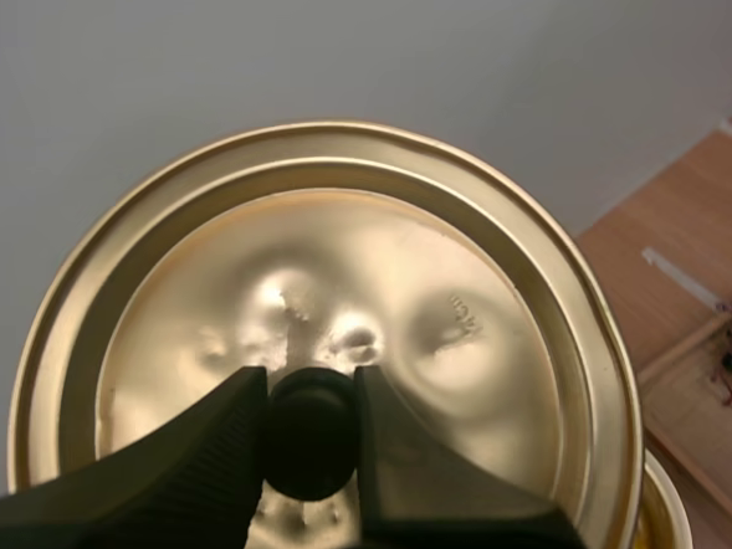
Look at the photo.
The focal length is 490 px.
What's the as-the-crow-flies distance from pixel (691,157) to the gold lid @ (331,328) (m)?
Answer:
About 0.536 m.
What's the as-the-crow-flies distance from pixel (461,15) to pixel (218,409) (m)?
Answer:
About 0.243 m.
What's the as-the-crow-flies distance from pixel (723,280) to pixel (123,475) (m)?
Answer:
About 0.528 m.
